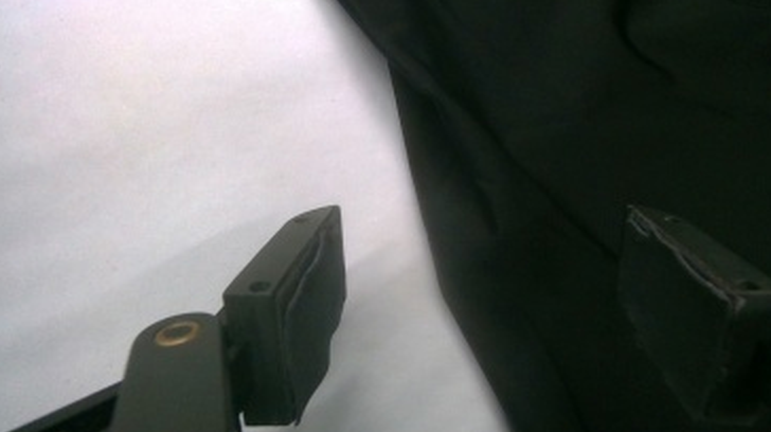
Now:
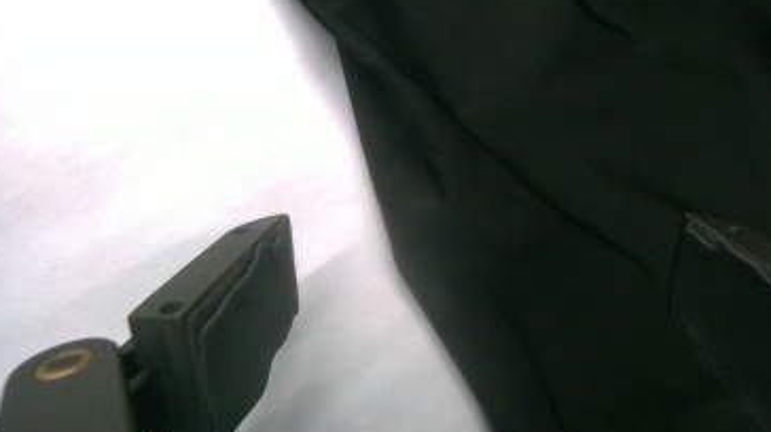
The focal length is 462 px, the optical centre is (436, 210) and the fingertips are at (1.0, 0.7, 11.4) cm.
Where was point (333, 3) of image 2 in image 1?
[392, 29]
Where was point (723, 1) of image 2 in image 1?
[762, 42]
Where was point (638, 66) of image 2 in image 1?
[676, 100]
